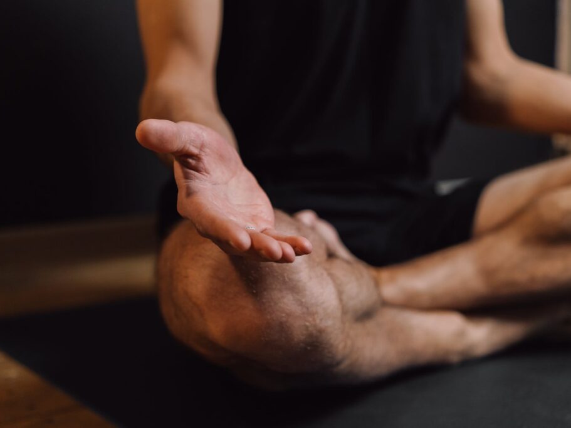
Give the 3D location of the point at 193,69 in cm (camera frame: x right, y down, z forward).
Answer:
(-13, -21, 101)

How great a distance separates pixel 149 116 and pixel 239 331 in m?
0.35

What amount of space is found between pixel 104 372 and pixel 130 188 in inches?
34.4

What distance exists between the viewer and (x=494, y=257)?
41.3 inches

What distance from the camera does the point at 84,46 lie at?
1.71 m

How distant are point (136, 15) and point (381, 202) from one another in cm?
91

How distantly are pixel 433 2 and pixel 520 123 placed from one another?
1.07 feet

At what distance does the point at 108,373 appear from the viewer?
1.07 m

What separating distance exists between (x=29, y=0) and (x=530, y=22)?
1765mm

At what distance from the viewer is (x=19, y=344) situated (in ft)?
4.10

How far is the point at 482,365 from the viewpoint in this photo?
1.06 meters

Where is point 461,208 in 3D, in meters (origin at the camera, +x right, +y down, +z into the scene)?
(0.31, -0.01, 1.22)

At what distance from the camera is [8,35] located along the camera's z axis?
1.58 m

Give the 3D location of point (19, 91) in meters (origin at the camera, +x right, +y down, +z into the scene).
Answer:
(-0.63, -0.29, 1.62)

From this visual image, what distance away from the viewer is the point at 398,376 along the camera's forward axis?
1.02 meters

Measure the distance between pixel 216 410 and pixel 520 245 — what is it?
1.66 feet

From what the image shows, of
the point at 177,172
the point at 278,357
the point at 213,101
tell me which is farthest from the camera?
the point at 213,101

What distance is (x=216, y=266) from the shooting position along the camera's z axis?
739 millimetres

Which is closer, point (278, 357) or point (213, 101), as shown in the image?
point (278, 357)

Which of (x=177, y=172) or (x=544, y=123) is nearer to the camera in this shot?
(x=177, y=172)

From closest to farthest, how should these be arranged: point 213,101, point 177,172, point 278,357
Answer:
point 177,172, point 278,357, point 213,101

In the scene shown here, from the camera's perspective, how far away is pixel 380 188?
126cm

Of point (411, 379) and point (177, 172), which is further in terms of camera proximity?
point (411, 379)
